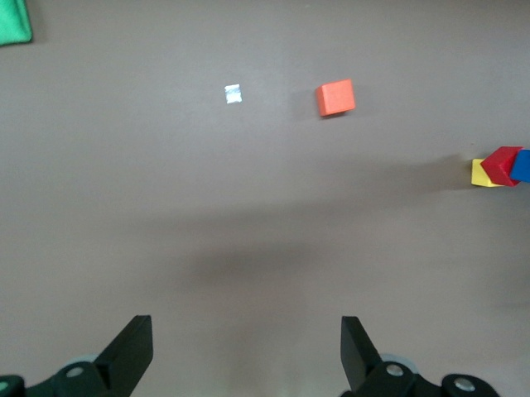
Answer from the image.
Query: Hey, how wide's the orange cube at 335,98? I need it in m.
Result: 0.061m
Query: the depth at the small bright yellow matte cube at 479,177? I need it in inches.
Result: 24.2in
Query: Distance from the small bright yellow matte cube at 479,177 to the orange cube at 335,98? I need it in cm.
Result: 32.9cm
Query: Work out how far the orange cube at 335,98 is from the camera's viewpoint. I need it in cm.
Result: 53.5cm
